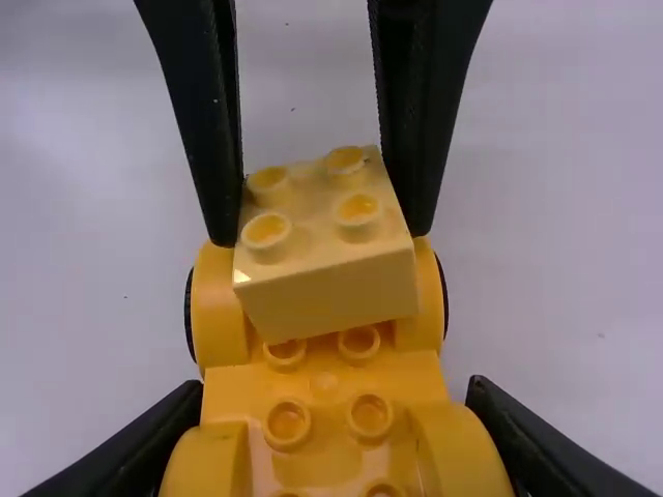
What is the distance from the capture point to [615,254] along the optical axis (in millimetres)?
133

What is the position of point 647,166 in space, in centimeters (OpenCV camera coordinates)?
(12.6, -3.5, 16.1)

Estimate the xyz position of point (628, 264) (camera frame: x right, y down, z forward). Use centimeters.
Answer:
(9.6, 0.4, 13.0)

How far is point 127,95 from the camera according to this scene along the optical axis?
208 millimetres

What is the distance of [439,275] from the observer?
93 mm

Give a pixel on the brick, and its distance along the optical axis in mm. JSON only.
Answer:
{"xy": [323, 250], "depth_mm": 75}

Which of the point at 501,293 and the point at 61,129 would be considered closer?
the point at 501,293

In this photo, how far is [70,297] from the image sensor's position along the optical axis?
0.421 ft

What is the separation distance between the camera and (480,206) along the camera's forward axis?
0.490ft

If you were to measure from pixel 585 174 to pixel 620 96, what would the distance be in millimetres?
69

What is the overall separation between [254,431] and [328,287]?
0.03 m

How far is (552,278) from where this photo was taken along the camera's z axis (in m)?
0.13

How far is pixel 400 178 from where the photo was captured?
85mm

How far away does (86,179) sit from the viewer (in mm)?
166

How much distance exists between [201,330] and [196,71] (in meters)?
0.05

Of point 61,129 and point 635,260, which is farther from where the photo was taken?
point 61,129

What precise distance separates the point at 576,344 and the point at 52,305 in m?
0.16

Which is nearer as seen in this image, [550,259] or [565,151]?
[550,259]
